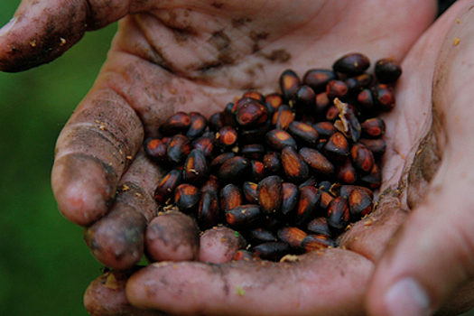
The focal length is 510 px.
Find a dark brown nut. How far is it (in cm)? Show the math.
Location: (270, 194)
Opposite edges: (269, 213), (271, 175)
Apparent span = sqrt((271 - 269)^2 + (213 - 175)^2) = 38 px
Actual span ≈ 1.3 cm
Depth = focal length * actual span / apparent span = 510 * 1.3 / 38 = 17.4 cm
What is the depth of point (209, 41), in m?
0.208
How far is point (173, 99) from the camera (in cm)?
20.5
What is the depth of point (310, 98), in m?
0.197
